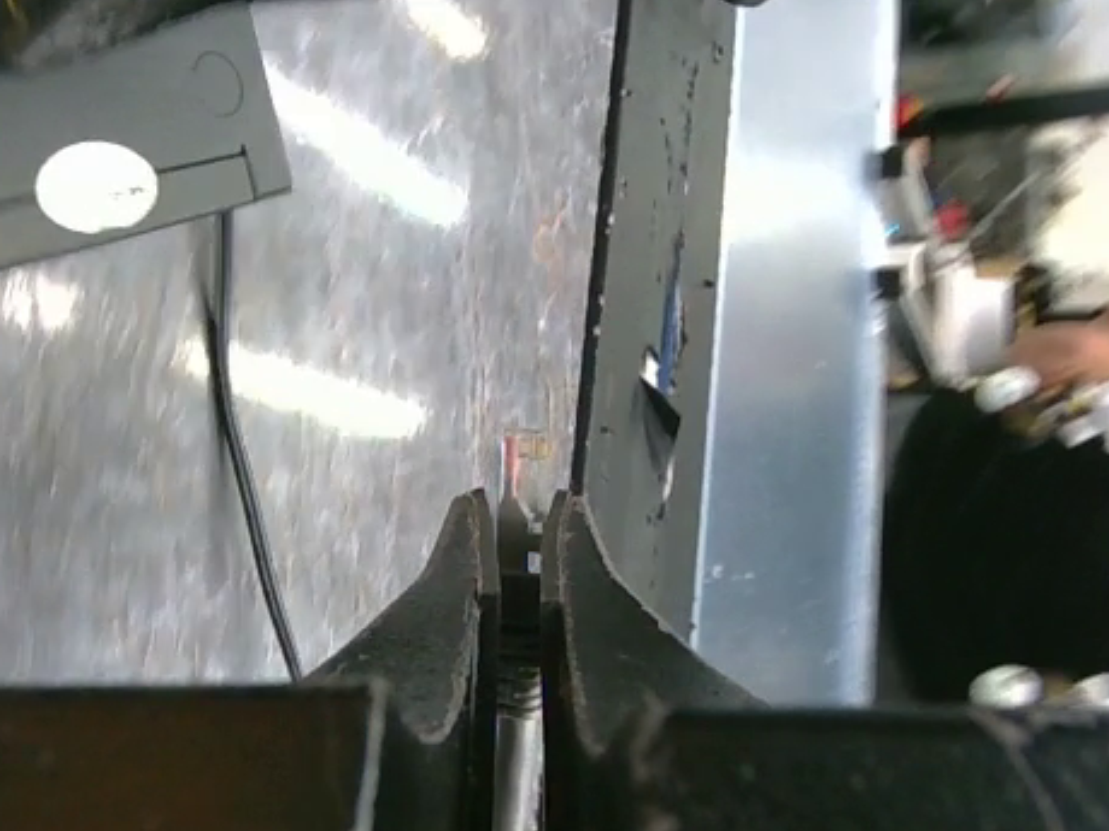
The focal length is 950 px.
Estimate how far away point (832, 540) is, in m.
0.672
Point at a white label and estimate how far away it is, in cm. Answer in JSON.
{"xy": [97, 186], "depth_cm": 14.9}
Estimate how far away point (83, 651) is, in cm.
16.7
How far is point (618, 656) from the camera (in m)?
0.085
